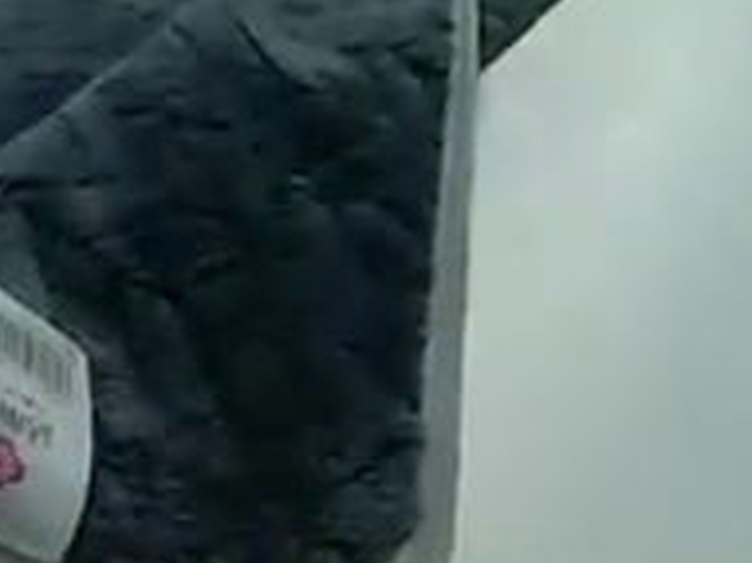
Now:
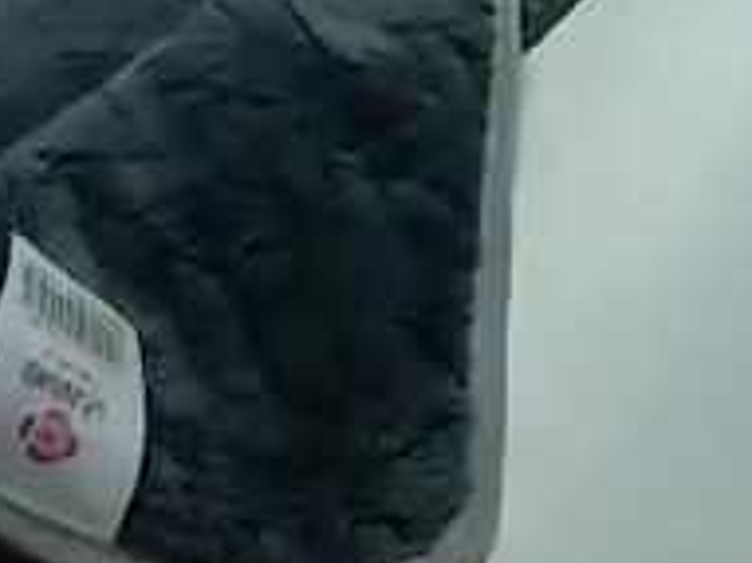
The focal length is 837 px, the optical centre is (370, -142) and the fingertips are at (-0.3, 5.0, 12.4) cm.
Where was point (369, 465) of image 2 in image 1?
[319, 490]
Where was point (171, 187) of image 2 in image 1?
[123, 211]
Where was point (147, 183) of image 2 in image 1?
[100, 207]
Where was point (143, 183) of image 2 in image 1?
[96, 207]
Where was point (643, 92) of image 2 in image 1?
[605, 109]
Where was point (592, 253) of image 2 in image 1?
[556, 274]
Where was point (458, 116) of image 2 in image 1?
[413, 136]
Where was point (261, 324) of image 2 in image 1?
[213, 349]
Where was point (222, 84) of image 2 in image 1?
[176, 108]
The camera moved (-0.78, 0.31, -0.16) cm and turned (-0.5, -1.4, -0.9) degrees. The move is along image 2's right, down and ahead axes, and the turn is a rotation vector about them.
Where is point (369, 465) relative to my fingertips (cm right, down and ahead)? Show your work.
In image 1: (319, 490)
Lens distortion: too large to triangulate
Depth ≈ 12.1 cm
Right of the camera ≈ 0.0 cm
Down from the camera ≈ 10.9 cm
From the fingertips = (right, down, depth) - fingertips = (0.0, 10.9, 12.1) - (-0.3, 5.0, 12.4) = (0.3, 5.9, -0.3) cm
Would closing now pinch that exact spot? no
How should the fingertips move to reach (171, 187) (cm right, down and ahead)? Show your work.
In image 1: (123, 211)
Lens distortion: too large to triangulate
Depth ≈ 17.3 cm
Right of the camera ≈ -4.5 cm
Down from the camera ≈ 7.3 cm
From the fingertips = (right, down, depth) - fingertips = (-4.5, 7.3, 17.3) - (-0.3, 5.0, 12.4) = (-4.2, 2.3, 4.9) cm
Would closing now pinch that exact spot? no
